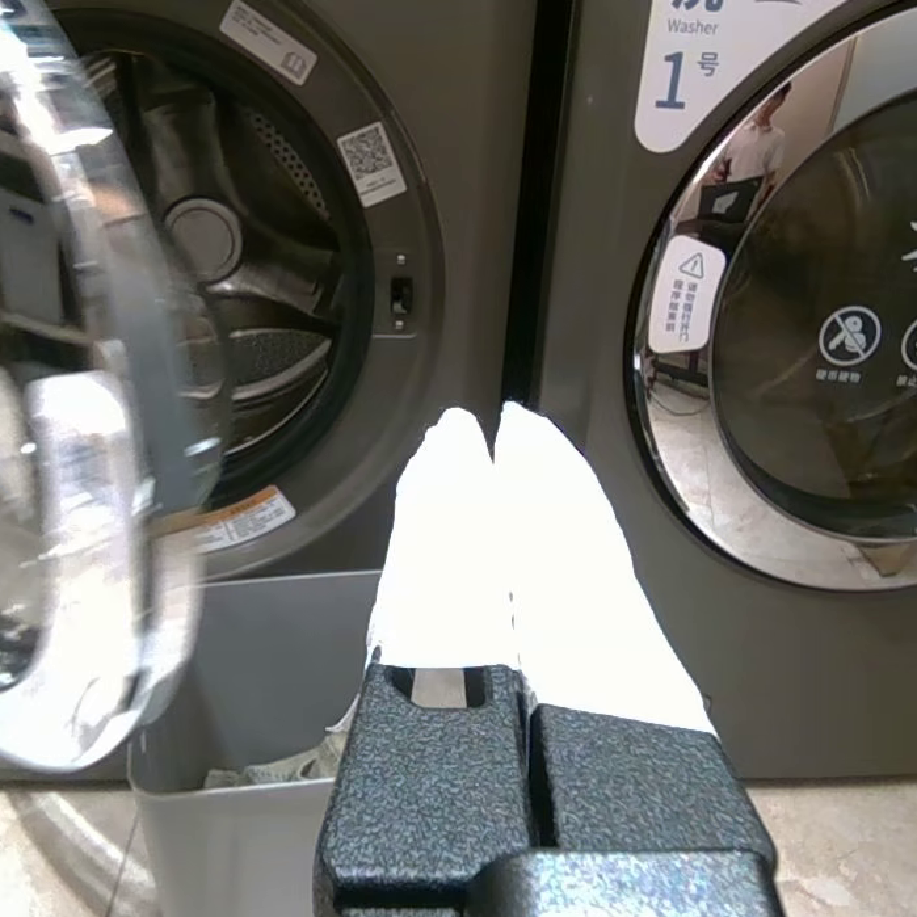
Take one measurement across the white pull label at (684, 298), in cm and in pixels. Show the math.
True size: about 9.5 cm
Edge pixels: (672, 352), (697, 241)
Size in pixels = sqrt((697 - 672)^2 + (352 - 241)^2) = 114 px
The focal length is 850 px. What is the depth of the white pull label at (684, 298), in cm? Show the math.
Depth = focal length * true size / size in pixels = 850 * 9.5 / 114 = 70.8 cm
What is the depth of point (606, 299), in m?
0.729
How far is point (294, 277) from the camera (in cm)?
73.7
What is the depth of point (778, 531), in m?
0.818
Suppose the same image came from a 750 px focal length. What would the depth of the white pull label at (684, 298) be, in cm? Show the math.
Depth = focal length * true size / size in pixels = 750 * 9.5 / 114 = 62.5 cm
